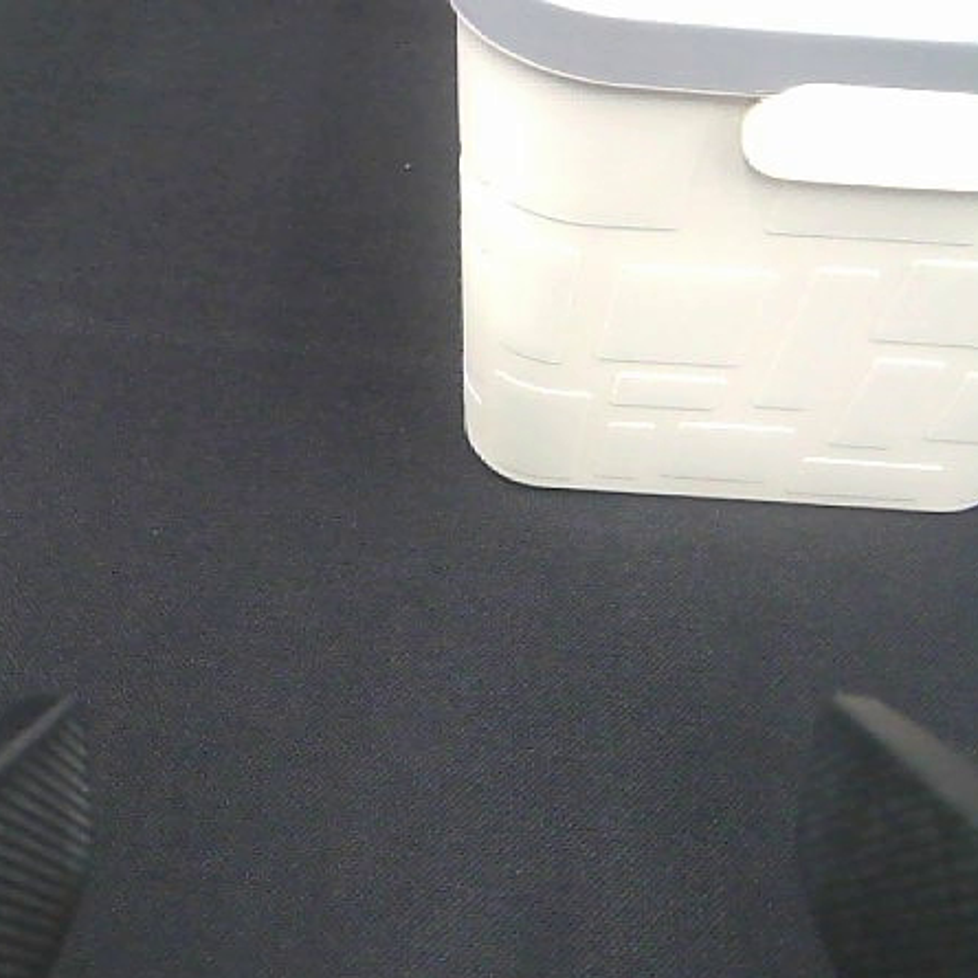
**Question:** What's the along-axis gap between the gripper tips and the white bin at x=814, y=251?
(a) 37 inches (b) 8 inches (c) 18 inches
**Answer:** (b)

**Question:** With depth held fixed, what translation aligns the gripper with the white bin?
(a) 4 inches left and 1 inch up (b) 4 inches right and 1 inch up (c) 4 inches left and 1 inch down (d) 4 inches right and 1 inch down
**Answer:** (b)

